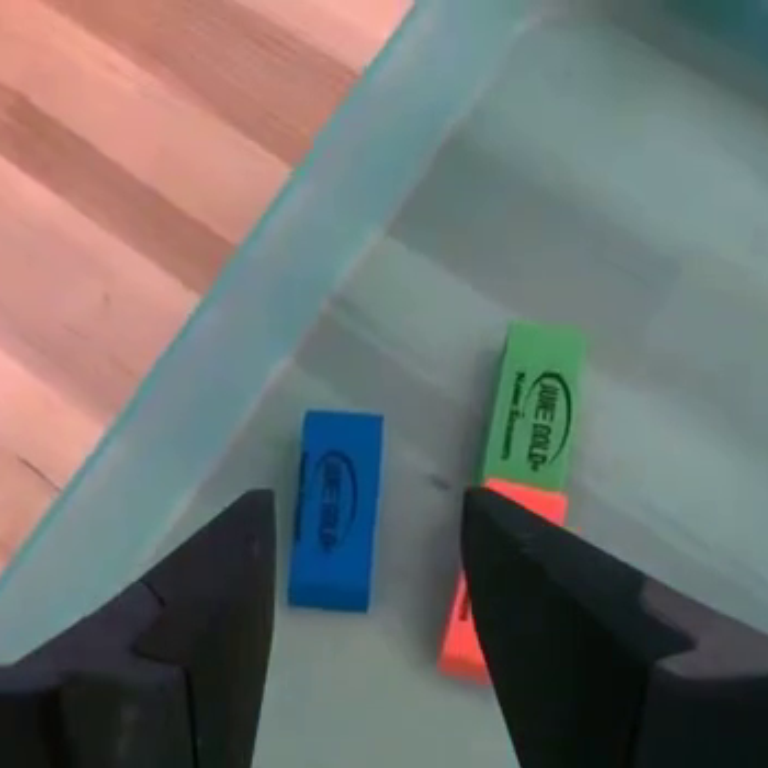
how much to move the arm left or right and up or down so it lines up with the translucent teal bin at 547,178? Right 2.1 inches; up 1.7 inches.
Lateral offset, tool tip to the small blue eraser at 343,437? Left 0.1 inches.
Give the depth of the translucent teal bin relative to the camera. 7.6 inches.
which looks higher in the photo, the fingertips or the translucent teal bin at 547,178 The translucent teal bin at 547,178.
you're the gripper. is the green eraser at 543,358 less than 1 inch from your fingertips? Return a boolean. False
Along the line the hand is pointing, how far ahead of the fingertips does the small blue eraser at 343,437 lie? 2.6 inches.
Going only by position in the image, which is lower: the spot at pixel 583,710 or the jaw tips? The spot at pixel 583,710.
